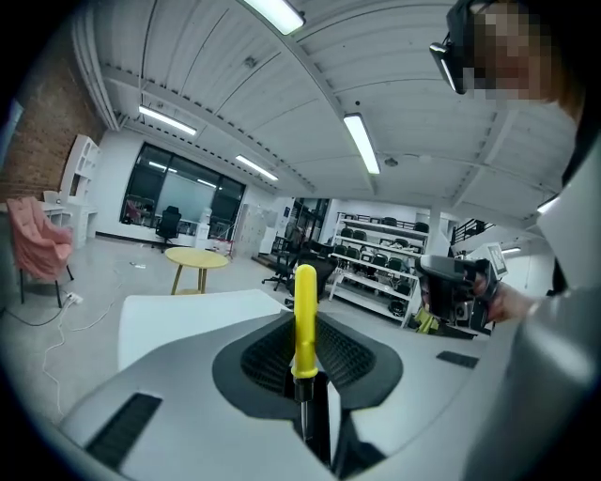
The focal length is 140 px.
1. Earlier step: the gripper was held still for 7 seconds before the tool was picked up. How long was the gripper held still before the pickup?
7 seconds
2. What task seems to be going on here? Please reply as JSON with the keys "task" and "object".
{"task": "holding or moving a hand tool with a gripper", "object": "yellow-handled screwdriver"}
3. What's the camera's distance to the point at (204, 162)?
11.8 feet.
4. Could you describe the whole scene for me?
This is a wide fisheye view of a bright indoor workspace with a white ceiling, strip lights and a brick wall on the left. A yellow-handled tool stands upright in front of the camera, with a round yellow table, a pink chair and loaded white shelves further back. At the right, a person with a blurred face wears something dark on the head, and a hand holds a dark device.
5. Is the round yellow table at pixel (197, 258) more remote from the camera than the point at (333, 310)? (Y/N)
N.
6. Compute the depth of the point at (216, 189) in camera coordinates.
13.8 feet.
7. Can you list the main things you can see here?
There is a yellow-handled tool, a round yellow table, a pink chair, dark office chairs, white shelves full of dark items, and a person at the right edge.
